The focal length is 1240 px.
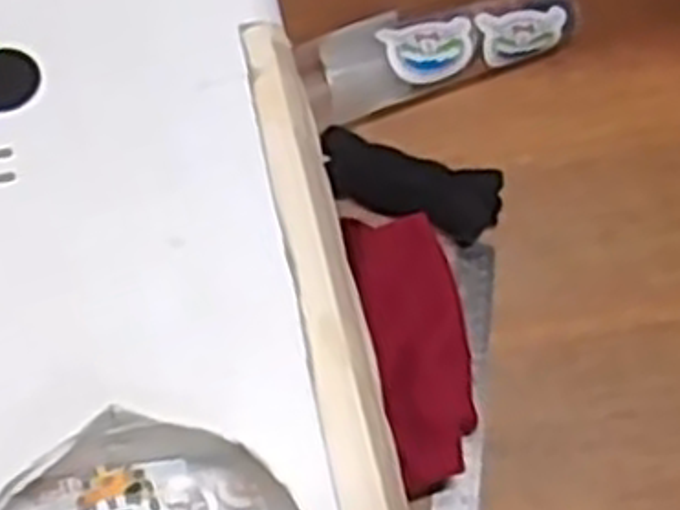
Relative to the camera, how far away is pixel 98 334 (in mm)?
641

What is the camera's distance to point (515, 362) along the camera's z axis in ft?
2.673

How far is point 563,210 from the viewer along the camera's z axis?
2.819 ft

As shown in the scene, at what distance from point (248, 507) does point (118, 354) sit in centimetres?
11.2

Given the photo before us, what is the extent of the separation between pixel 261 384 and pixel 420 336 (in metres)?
0.192

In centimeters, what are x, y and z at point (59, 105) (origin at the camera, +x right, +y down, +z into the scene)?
(-15.6, -8.3, 67.9)

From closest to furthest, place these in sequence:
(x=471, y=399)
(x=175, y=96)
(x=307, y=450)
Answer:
(x=307, y=450) → (x=175, y=96) → (x=471, y=399)

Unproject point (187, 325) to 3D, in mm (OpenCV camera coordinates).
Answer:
(-79, 36, 639)

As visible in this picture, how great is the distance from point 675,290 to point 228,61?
1.137ft

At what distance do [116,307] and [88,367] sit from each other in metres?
0.034

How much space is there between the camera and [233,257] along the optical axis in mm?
646

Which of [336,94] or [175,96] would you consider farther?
[336,94]

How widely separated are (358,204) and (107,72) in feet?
0.741

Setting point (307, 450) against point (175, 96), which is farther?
point (175, 96)

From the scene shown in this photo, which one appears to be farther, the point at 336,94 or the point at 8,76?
the point at 336,94

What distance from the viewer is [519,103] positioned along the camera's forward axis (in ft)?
3.006

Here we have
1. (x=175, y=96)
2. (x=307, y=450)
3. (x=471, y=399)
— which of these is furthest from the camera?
(x=471, y=399)

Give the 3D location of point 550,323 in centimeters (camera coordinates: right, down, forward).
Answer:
(13.8, 4.5, 83.0)

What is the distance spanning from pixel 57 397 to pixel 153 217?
0.106 m

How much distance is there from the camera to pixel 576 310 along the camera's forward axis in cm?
83.2

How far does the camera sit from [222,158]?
667mm

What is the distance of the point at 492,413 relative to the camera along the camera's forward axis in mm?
792

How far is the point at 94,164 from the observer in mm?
664
